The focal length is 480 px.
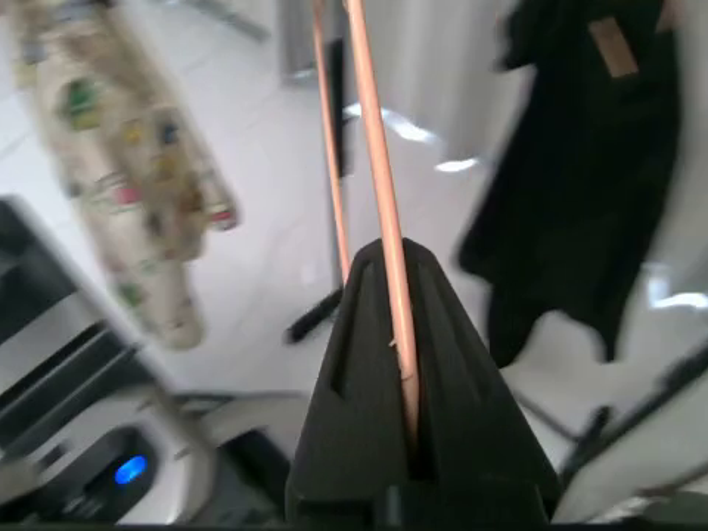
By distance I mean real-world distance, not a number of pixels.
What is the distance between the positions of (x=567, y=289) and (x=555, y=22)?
1.069ft

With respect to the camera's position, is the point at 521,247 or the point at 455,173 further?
the point at 455,173

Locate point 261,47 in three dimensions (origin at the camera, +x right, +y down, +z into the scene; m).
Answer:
(-0.431, -1.024, 2.224)

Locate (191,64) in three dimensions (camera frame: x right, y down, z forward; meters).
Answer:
(-0.739, -0.917, 2.148)

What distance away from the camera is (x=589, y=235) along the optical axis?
52.3 centimetres

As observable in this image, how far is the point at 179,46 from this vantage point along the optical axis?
2.251 meters

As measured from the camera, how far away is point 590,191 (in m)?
0.508

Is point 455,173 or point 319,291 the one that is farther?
point 455,173

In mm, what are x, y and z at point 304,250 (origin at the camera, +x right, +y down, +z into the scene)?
(-151, -49, 1477)

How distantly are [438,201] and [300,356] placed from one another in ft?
2.388

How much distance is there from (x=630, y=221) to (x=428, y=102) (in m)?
1.337

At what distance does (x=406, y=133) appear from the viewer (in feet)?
5.980

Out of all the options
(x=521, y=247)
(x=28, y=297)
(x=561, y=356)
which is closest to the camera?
(x=28, y=297)

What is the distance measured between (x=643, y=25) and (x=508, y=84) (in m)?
1.100

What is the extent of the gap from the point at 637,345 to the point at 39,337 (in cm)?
136.7

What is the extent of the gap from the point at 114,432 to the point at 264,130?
1.587 metres

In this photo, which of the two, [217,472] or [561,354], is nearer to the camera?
[217,472]

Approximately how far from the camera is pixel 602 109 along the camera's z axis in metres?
0.478

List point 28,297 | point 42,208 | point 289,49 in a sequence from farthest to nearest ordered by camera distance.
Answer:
point 289,49, point 42,208, point 28,297

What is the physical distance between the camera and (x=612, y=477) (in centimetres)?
109.6

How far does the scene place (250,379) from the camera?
1.213 meters

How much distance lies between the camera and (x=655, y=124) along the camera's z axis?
0.415m

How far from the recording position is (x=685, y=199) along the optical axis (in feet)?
4.135
